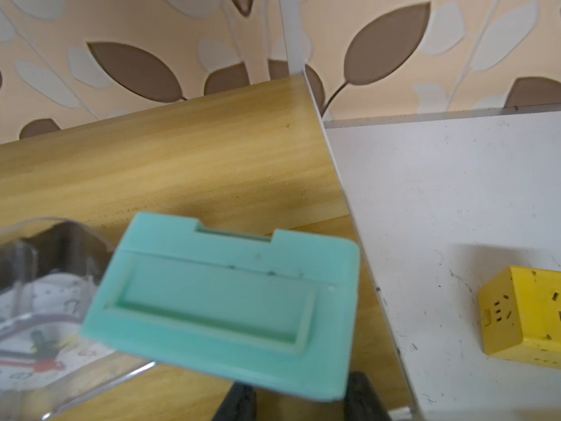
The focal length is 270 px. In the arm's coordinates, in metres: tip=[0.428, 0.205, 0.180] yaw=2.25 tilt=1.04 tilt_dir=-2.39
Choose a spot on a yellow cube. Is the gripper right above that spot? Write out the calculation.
Yellow cube: pixel (548, 320)
Where the gripper would land: (296, 394)
Gap right in the picture ≈ 0.171 m
Gap up in the picture ≈ 0.052 m
Picture right, in the arm's axes = (cos(yaw), sin(yaw)) = (cos(2.25), sin(2.25)) = (-0.628, 0.778)
Picture up, in the arm's axes = (-sin(yaw), cos(yaw)) = (-0.778, -0.628)
Move = gap right × picture right + gap up × picture up = 0.171 × (-0.628, 0.778) + 0.052 × (-0.778, -0.628) = (-0.148, 0.100) m
Target = tip + move = (0.428, 0.205) + (-0.148, 0.100) = (0.280, 0.305) m
Length of the move = √((-0.148)² + 0.100²) = 0.179 m
Lined up (within 0.02 m)? 0.179 ≥ 0.02, so no
